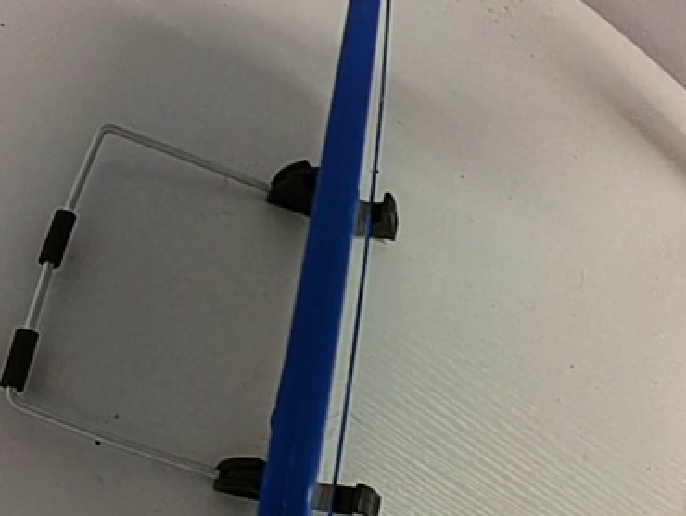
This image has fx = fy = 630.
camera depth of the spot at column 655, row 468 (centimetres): 36.5
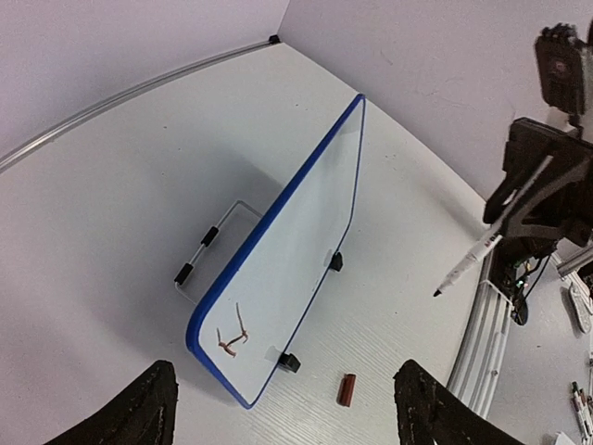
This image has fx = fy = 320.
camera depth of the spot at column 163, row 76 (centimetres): 55.6
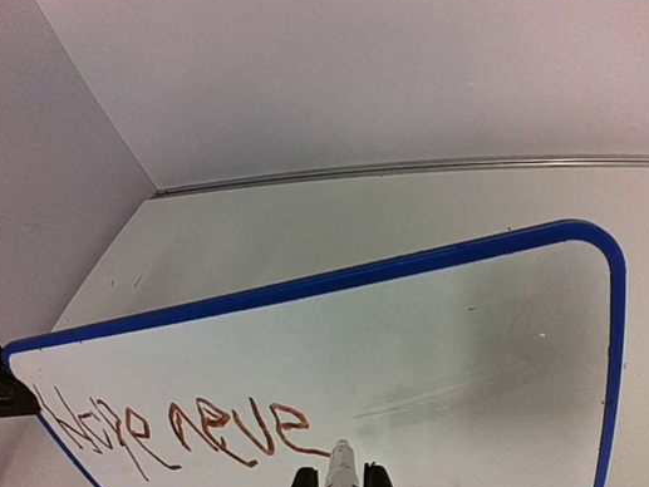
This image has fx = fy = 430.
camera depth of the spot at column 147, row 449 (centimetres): 19.6
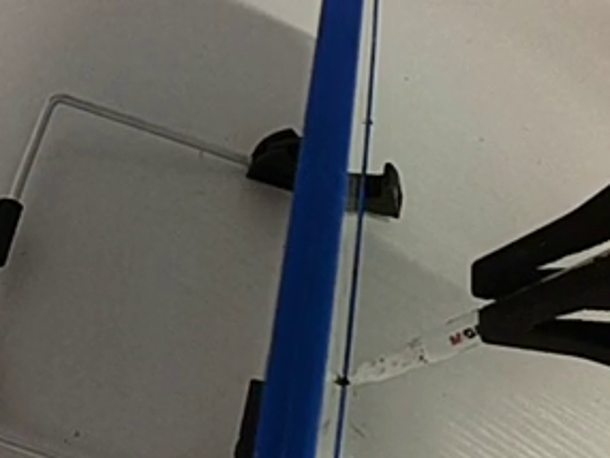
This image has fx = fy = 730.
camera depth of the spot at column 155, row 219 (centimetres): 31.7
